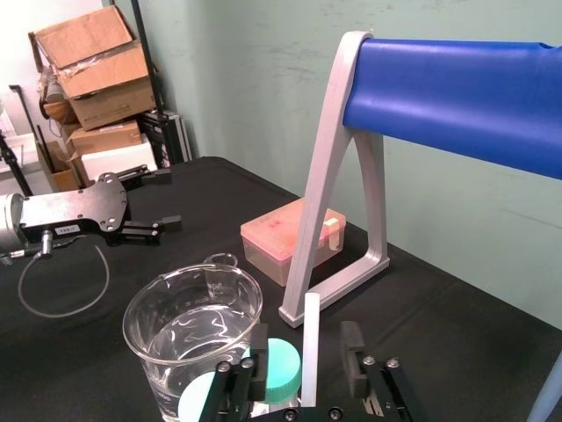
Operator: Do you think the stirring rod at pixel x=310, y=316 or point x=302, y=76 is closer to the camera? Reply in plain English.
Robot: Of the two, the stirring rod at pixel x=310, y=316 and point x=302, y=76, the one nearest the camera is the stirring rod at pixel x=310, y=316.
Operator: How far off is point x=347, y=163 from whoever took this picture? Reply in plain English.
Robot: Measured from the camera, point x=347, y=163 is 89.0 centimeters away.
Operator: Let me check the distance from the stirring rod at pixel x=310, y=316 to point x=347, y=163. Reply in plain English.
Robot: The direct distance between the stirring rod at pixel x=310, y=316 and point x=347, y=163 works out to 76.1 centimeters.
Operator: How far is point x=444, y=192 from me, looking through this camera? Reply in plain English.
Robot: Point x=444, y=192 sits 69.7 centimeters from the camera.
